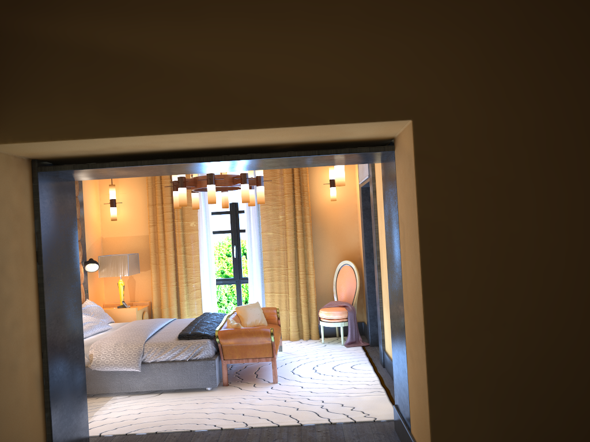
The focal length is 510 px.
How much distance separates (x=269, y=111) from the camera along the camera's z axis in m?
2.92

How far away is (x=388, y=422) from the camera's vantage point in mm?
4179

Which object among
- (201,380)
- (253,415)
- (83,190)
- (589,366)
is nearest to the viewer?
(589,366)

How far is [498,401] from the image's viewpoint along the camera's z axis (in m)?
2.91

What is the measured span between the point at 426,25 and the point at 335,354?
4572mm

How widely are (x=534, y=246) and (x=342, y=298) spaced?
15.3 feet

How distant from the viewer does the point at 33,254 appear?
3.45 metres

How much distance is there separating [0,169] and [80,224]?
397cm

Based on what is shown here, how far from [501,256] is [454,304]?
0.38 metres

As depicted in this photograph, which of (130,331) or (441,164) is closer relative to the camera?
(441,164)

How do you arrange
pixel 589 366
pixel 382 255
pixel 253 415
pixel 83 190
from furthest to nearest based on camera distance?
pixel 83 190 → pixel 382 255 → pixel 253 415 → pixel 589 366

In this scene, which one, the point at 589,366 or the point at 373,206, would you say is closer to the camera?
the point at 589,366

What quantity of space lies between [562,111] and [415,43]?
0.92 meters

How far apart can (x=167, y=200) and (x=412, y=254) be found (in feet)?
16.9

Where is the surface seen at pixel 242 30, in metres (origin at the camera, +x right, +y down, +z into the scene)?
(-0.30, -1.16, 2.93)

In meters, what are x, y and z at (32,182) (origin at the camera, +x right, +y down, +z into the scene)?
(-1.80, -0.34, 3.49)

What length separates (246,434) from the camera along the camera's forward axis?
4.10 m

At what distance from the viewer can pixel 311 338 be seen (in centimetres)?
753

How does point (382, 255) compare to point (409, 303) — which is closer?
point (409, 303)

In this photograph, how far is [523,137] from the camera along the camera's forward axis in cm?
291

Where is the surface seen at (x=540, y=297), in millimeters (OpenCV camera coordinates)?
(1394, 373, 2905)

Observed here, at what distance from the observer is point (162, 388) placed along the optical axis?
5264mm

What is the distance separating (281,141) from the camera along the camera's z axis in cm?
335
